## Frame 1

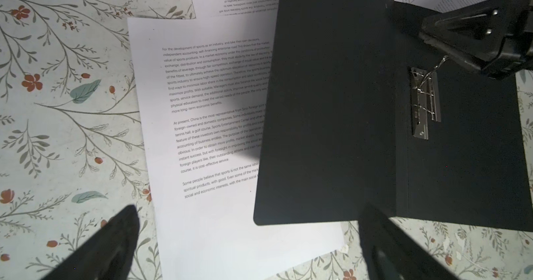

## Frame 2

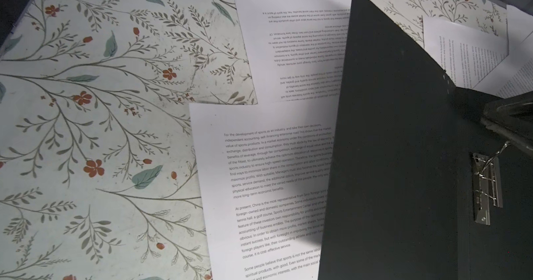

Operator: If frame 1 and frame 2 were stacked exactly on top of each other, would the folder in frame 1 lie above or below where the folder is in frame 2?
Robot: above
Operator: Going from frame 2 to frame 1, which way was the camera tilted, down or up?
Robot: down
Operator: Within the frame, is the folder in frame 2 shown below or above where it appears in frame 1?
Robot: below
